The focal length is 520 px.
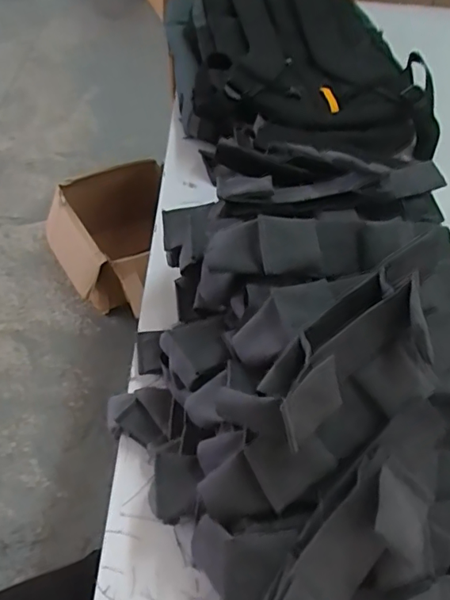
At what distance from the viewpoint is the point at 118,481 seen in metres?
0.423

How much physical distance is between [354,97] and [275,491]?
60.7 cm

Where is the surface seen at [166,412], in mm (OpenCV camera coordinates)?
(-49, 95, 436)

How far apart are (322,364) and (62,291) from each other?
1.415 meters

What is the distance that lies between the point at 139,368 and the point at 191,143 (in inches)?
14.88

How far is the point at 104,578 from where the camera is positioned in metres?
0.373

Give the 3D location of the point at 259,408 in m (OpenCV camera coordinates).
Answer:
(0.021, 0.066, 0.312)

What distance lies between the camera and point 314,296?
1.183ft

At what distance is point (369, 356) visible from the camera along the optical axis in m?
0.361

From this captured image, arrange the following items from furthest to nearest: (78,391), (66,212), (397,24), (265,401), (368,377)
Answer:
(66,212) → (78,391) → (397,24) → (368,377) → (265,401)

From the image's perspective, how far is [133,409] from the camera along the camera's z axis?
1.457 feet

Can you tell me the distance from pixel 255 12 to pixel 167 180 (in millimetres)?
376

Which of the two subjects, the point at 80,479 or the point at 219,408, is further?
the point at 80,479

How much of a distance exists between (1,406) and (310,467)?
124.5 centimetres

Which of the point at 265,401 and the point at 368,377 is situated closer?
the point at 265,401

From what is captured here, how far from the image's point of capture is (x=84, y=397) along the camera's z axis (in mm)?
1372

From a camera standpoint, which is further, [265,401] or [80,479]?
[80,479]

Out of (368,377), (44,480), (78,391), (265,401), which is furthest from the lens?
(78,391)

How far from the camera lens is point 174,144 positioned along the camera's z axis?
2.434 feet

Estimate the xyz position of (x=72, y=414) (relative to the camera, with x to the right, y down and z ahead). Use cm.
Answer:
(-40.0, 29.9, 134.7)

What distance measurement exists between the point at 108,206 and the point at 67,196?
133 mm

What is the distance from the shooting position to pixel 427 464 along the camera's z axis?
0.368m

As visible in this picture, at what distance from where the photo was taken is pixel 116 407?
18.03 inches
